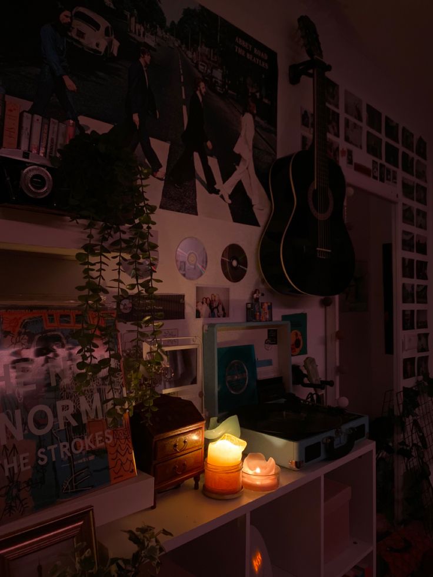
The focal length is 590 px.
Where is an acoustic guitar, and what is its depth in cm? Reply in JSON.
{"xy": [308, 204], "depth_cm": 181.9}
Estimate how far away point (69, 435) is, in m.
1.135
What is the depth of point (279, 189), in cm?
183.7
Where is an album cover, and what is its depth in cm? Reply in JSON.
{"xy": [236, 377], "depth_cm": 169.7}
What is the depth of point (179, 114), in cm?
162.4
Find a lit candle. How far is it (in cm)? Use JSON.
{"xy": [224, 467], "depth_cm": 135.7}
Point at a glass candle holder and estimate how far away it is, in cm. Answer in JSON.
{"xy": [222, 480], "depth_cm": 135.4}
